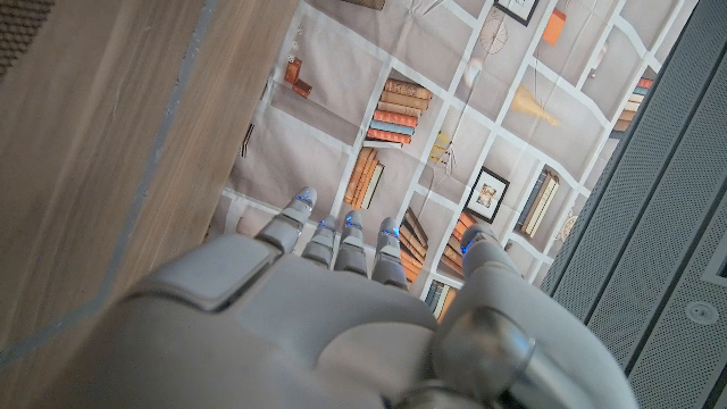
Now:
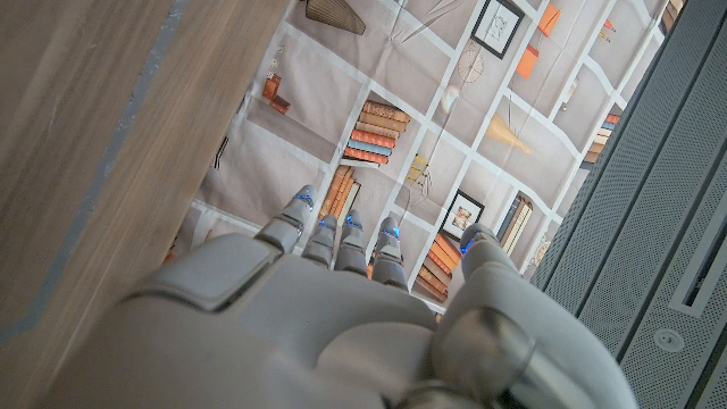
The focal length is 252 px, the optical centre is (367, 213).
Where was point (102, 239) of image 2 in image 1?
[153, 224]
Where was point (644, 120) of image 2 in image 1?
[674, 86]
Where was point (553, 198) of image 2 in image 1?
[581, 170]
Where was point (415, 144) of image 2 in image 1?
[437, 122]
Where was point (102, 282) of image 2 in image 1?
[152, 266]
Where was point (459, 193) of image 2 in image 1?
[483, 170]
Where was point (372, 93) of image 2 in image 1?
[393, 71]
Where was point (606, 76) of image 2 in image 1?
[639, 37]
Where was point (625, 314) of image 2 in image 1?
[653, 288]
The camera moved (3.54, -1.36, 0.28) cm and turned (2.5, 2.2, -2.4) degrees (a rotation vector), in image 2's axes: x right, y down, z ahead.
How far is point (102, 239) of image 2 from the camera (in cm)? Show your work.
In image 1: (153, 224)
Lens distortion: small
Without the rotation = (153, 224) rotated by (-2.5, -2.2, 2.4) degrees = (135, 226)
Parallax in x = 135 - 102 = 33 px
Pixels from centre = 135 - 367 = -232 px
Depth = (focal length * move right - pixels from centre * move ahead) / parallax = (252 * 3.54 - (-232) * 0.28) / 33 = (892.08 - (-64.96)) / 33 = 957.04 / 33 = 29.0 cm
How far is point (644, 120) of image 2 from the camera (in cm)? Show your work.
In image 1: (674, 86)
Lens distortion: small, but non-square pixels can throw off triangulation
Estimated depth ~ 132.2 cm
